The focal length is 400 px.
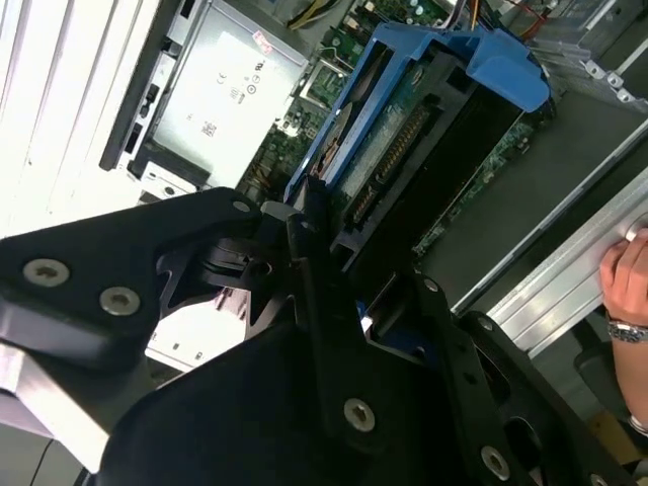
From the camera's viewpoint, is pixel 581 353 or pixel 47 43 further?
pixel 581 353

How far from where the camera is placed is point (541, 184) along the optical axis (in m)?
0.381

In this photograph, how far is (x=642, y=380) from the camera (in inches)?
25.19

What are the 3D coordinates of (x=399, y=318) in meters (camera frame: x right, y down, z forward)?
(0.023, 0.023, 0.120)

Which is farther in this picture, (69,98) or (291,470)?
(69,98)

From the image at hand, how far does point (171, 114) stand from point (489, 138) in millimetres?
269

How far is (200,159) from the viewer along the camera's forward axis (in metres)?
0.328

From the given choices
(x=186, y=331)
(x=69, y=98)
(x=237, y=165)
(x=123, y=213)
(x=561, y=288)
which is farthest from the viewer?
(x=186, y=331)

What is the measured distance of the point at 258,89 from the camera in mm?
299

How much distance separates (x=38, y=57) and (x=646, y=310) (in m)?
0.799

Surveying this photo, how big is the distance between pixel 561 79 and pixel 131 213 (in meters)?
0.449

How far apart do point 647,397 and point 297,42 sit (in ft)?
2.560

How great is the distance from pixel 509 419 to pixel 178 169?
295mm

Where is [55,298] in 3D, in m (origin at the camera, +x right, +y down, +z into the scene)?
(-0.042, 0.009, 0.062)

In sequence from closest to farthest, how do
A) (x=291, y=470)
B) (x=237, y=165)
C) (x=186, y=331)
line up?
(x=291, y=470) → (x=237, y=165) → (x=186, y=331)

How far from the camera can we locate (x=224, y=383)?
66 millimetres

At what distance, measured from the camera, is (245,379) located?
0.223 feet

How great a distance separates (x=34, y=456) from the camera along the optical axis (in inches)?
44.25

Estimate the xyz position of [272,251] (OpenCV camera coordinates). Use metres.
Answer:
(-0.014, 0.003, 0.112)

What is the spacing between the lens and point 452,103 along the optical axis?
10.5cm

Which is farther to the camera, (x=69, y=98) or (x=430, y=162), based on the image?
(x=69, y=98)

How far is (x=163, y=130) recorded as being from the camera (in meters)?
0.316

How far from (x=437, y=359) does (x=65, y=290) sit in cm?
7.4
